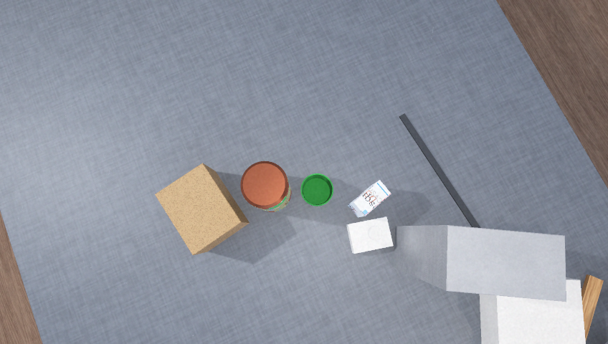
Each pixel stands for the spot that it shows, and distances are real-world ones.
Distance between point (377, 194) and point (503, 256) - 19.4cm
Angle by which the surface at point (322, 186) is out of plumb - 90 deg
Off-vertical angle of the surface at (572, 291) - 90 deg
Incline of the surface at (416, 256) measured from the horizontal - 90 deg
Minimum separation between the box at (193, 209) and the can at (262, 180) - 2.6cm
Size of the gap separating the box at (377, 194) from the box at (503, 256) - 5.1cm
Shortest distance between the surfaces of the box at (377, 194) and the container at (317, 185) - 3.1cm
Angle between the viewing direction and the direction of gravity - 9 deg
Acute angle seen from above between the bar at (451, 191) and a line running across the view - 59 deg
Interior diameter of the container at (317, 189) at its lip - 5.0cm
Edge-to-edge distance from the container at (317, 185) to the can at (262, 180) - 1.6cm
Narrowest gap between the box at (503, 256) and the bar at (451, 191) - 1.0cm
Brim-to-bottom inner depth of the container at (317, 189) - 2.6cm
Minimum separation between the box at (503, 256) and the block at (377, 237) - 0.8cm
